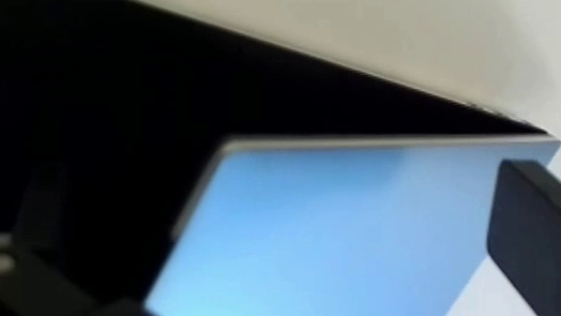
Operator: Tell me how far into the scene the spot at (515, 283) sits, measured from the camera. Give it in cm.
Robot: 16.2 centimetres
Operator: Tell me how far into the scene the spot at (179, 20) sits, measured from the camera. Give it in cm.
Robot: 19.1 centimetres
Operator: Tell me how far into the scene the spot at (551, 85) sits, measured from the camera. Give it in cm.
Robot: 32.4 centimetres
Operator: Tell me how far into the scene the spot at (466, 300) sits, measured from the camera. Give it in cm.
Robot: 38.2 centimetres
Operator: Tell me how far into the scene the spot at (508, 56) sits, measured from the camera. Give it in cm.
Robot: 29.8 centimetres
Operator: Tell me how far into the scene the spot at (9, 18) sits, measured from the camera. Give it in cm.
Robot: 16.7 centimetres
